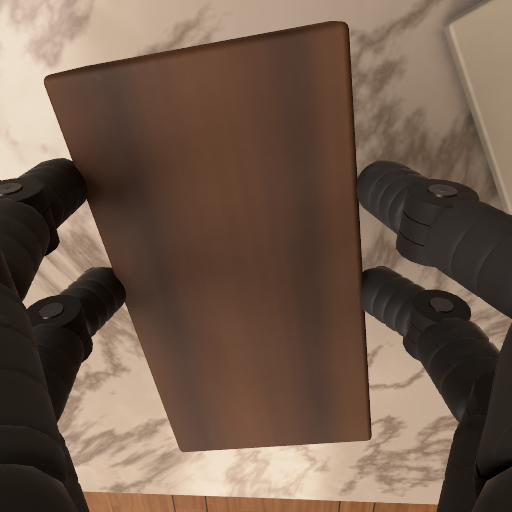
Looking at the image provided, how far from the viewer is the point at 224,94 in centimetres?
11.2

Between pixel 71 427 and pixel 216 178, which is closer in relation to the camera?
pixel 216 178

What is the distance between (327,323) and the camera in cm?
14.5

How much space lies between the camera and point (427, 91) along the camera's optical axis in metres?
0.24

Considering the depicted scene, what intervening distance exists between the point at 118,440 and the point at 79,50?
1.083 ft

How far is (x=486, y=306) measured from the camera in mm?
312

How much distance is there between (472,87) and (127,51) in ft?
0.62

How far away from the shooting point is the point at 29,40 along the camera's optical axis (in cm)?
24.3

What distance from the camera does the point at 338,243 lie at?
131 millimetres

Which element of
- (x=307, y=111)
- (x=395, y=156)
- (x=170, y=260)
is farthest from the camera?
(x=395, y=156)

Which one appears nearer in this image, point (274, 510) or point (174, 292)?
point (174, 292)

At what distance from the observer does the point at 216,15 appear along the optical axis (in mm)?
233

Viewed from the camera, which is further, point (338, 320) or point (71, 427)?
point (71, 427)

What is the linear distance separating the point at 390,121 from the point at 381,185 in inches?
6.31

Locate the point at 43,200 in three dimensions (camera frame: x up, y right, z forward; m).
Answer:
(0.014, -0.052, 0.105)

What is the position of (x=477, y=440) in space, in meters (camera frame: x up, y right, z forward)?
(-0.038, 0.045, 0.088)

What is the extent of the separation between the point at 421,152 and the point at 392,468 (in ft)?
0.97

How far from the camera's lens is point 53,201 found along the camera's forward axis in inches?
4.36

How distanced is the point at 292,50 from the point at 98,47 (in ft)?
0.59

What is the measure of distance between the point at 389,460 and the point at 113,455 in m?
0.26

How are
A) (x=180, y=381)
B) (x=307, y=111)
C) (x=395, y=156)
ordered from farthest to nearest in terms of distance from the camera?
(x=395, y=156) → (x=180, y=381) → (x=307, y=111)

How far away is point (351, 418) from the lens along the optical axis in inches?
6.55

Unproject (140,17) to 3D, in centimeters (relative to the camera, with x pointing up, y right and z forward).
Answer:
(13.0, -6.3, 23.5)
